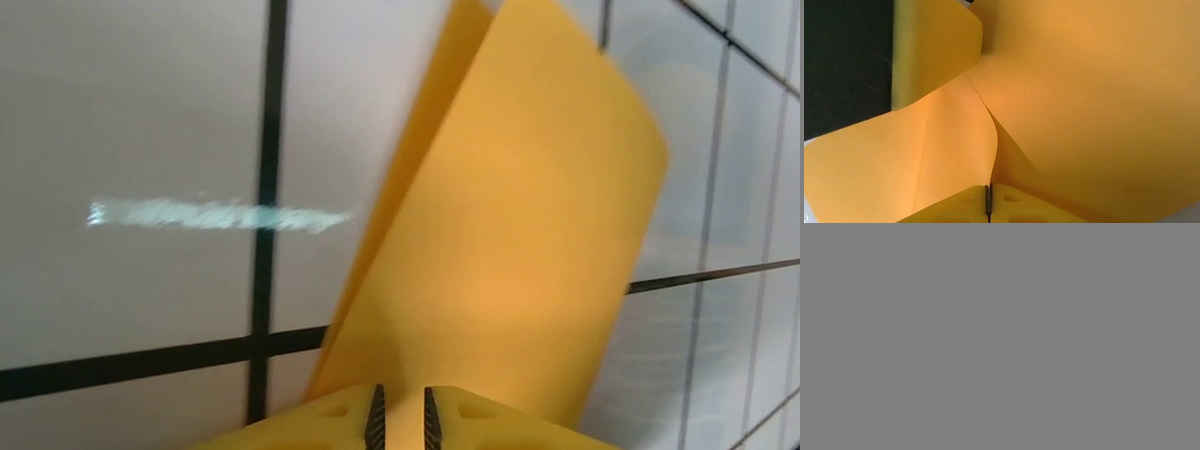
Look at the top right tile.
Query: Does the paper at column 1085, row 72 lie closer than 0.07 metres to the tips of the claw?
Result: yes
